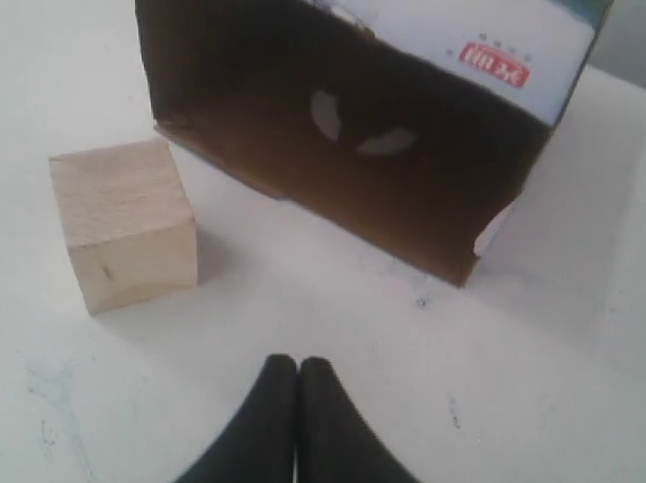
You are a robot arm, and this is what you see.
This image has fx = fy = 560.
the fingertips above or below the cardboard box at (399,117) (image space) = Below
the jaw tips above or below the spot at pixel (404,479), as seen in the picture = Above
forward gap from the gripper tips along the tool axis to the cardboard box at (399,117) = 33.3 cm
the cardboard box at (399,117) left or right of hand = Right
